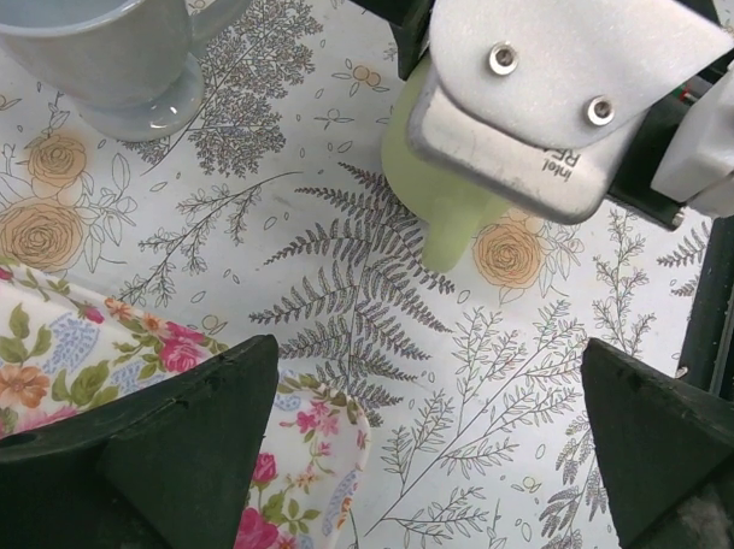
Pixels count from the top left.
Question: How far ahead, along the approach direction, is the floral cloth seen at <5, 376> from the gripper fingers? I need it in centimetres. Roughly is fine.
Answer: 4 centimetres.

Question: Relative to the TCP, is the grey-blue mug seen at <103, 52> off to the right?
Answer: No.

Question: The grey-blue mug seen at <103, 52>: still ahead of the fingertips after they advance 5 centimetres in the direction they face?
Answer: Yes.

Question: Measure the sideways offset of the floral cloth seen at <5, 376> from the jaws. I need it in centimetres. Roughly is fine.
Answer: Left by 19 centimetres.

